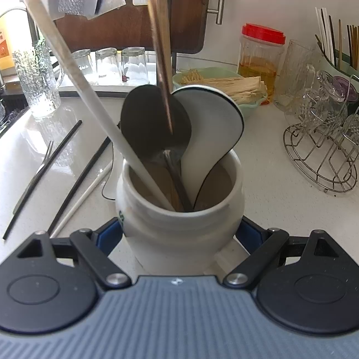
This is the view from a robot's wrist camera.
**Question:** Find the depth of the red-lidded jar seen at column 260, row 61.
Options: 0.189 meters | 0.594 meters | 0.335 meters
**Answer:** 0.335 meters

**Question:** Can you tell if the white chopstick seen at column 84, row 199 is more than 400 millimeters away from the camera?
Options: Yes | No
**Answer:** No

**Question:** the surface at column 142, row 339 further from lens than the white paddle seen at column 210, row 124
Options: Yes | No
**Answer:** No

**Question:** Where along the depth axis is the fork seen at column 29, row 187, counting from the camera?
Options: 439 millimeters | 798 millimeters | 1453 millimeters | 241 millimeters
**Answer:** 241 millimeters

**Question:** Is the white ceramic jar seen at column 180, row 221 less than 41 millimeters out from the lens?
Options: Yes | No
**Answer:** No

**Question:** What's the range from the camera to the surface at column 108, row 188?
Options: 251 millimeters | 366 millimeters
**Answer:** 251 millimeters

